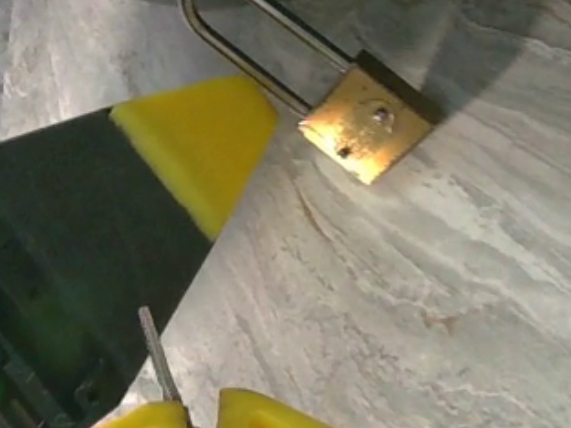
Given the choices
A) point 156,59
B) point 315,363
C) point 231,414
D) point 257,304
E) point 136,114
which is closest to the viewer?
point 231,414

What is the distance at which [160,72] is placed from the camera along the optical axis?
0.34 meters

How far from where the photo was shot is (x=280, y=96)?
0.650 feet

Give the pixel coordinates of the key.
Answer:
[160,357]

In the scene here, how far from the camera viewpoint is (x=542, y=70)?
163 millimetres

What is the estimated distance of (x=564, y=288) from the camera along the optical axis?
0.519 feet

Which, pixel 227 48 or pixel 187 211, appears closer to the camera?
pixel 187 211

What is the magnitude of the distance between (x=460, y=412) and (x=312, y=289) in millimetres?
65

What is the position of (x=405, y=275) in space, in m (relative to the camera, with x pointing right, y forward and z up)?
(0.031, 0.197, -0.016)

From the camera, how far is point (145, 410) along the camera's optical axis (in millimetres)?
87

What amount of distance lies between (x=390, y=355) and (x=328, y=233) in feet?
0.14

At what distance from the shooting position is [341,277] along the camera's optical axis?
219mm

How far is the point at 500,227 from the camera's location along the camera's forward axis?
0.17m

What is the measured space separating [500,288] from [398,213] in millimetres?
38

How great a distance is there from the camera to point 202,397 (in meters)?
0.29

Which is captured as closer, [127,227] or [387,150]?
[127,227]

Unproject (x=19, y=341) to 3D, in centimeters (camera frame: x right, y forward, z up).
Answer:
(-5.7, 15.0, -2.8)

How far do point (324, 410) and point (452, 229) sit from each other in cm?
7.5
